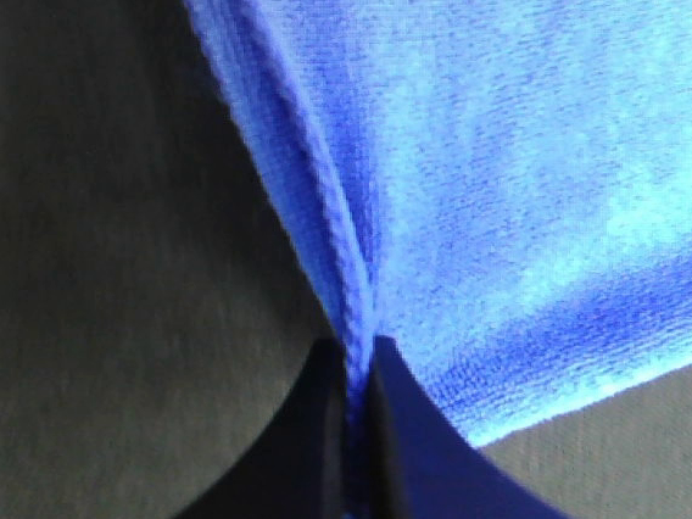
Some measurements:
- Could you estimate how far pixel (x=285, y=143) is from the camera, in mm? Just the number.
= 114
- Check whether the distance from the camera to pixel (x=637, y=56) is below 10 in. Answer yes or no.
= Yes.
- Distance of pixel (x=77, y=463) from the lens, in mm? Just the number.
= 129
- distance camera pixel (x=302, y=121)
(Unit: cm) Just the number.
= 11.3
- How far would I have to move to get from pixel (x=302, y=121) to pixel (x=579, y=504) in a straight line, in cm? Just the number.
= 16.3
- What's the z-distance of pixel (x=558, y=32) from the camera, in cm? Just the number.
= 12.6
